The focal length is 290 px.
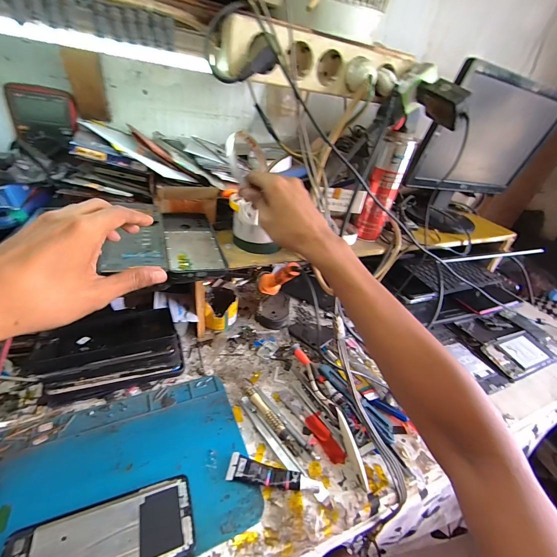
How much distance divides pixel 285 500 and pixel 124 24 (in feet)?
1.723

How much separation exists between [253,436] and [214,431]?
5.2cm

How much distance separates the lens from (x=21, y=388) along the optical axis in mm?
396

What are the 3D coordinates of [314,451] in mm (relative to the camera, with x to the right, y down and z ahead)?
(46, 223, 375)

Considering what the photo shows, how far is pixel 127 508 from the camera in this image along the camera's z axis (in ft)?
0.978

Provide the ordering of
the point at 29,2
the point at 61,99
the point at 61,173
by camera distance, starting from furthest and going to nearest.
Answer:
the point at 61,99
the point at 61,173
the point at 29,2

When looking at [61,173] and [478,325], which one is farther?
[478,325]

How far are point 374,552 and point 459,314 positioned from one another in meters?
0.722

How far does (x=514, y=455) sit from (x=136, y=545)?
0.343 meters

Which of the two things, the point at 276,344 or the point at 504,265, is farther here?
the point at 504,265

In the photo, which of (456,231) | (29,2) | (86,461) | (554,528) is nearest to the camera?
(554,528)

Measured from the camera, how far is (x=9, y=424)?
1.171 ft

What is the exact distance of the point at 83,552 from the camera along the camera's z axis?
0.269 meters

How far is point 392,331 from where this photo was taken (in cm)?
27.6

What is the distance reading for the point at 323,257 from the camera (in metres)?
0.311

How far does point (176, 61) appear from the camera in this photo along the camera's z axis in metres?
0.311

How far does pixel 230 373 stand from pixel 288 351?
0.108 m

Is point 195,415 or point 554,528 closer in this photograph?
point 554,528

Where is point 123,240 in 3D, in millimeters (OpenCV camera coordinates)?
(-198, -49, 372)

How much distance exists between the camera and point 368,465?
14.72 inches

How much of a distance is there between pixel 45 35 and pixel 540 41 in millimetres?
1244

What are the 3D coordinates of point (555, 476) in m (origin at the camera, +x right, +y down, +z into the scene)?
(0.748, 0.534, 0.784)

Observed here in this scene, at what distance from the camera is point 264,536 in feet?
0.977
